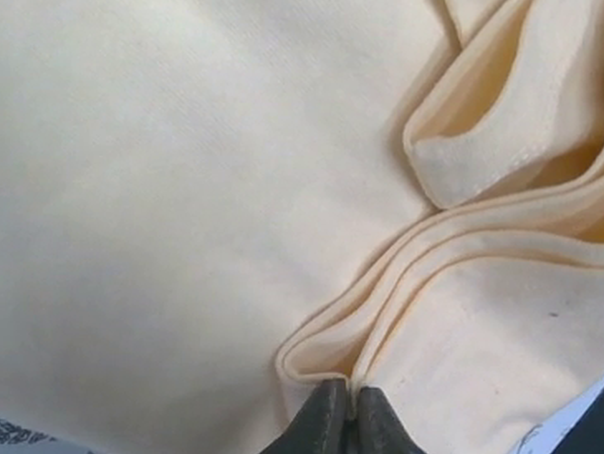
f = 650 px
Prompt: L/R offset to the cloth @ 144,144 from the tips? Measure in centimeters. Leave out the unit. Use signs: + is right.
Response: -3.5

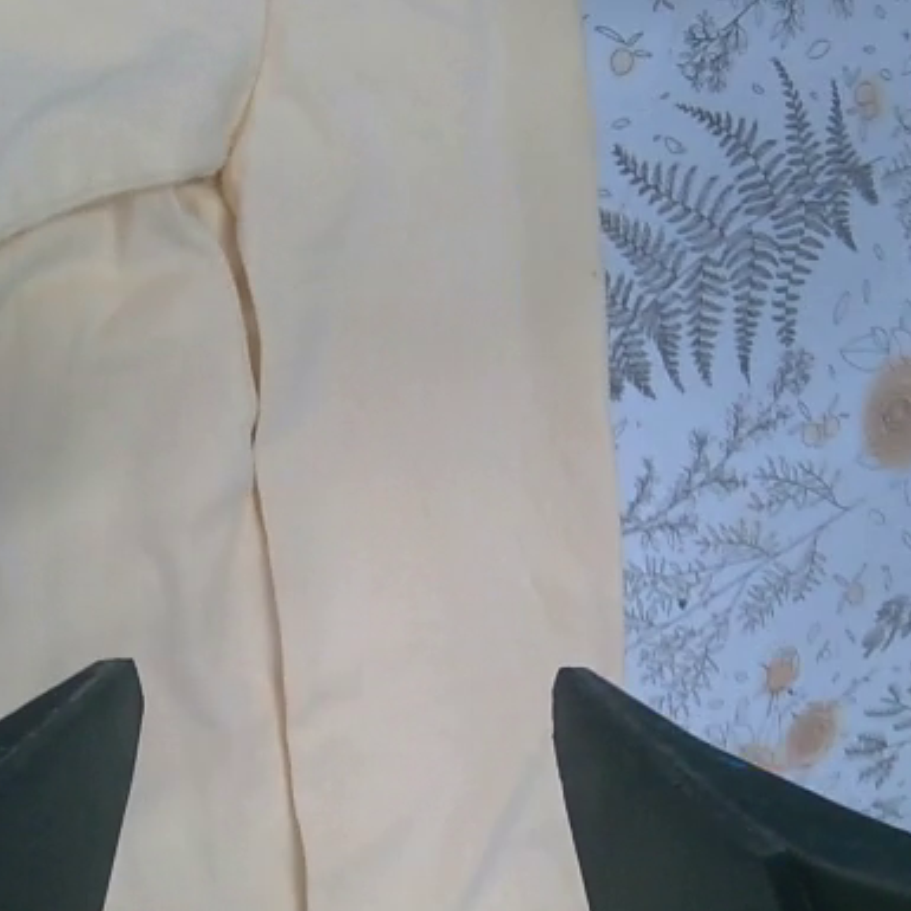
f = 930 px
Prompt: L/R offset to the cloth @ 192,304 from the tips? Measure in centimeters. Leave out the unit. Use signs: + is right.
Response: -4.5

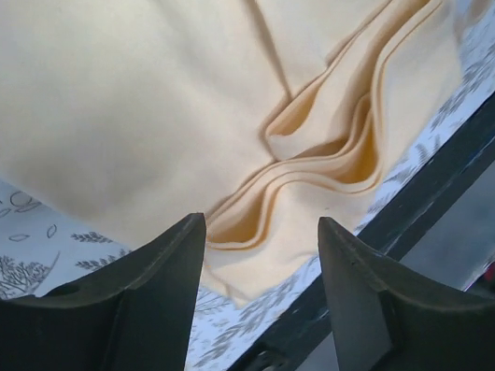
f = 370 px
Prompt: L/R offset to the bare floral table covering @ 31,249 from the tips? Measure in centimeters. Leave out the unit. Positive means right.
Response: -10.1

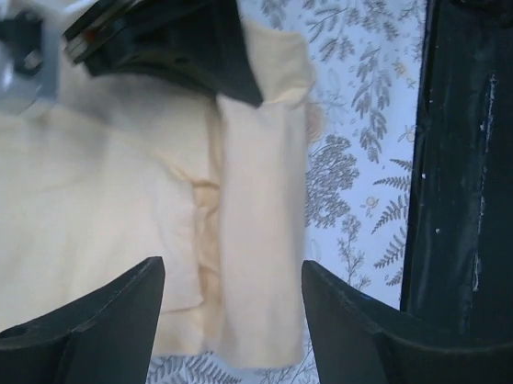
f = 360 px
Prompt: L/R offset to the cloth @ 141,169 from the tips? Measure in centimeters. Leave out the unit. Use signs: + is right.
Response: -7.0

